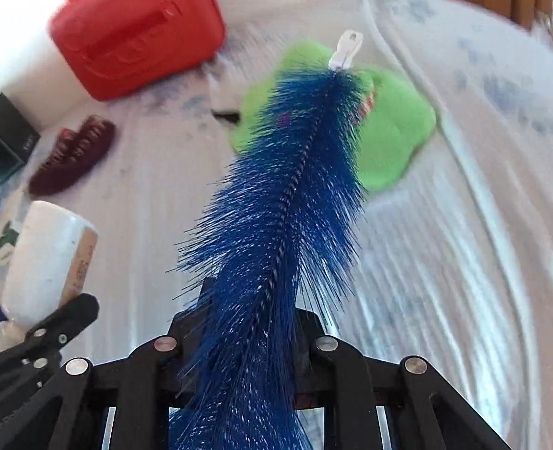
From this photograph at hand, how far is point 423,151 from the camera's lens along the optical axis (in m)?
0.24

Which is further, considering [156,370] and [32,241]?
[32,241]

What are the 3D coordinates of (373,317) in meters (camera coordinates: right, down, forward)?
(0.067, 0.063, 0.188)

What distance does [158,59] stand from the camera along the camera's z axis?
0.40 m

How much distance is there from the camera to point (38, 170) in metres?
0.39

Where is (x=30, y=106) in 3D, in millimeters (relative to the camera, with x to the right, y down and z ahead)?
(-618, -297, 512)

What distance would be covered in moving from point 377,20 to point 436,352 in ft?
1.61

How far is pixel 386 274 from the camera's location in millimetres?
201

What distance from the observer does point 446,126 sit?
0.25 m

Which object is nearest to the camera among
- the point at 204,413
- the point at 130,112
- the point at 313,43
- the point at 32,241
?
the point at 204,413

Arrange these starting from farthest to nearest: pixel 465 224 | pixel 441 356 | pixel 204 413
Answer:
pixel 465 224 → pixel 441 356 → pixel 204 413

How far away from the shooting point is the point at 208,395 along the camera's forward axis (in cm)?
6.5

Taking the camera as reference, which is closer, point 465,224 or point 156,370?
point 156,370

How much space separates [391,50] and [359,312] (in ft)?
1.14

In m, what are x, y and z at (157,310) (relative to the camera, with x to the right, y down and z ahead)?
(-0.100, 0.074, 0.231)

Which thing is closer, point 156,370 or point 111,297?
point 156,370

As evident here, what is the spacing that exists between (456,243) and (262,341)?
185 millimetres

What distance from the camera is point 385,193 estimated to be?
0.23m

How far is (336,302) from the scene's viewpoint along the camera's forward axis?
0.20 m

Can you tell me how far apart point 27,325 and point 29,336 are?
3.8cm

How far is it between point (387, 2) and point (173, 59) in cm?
43.7

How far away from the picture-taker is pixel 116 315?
23.7cm

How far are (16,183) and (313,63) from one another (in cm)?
64.5
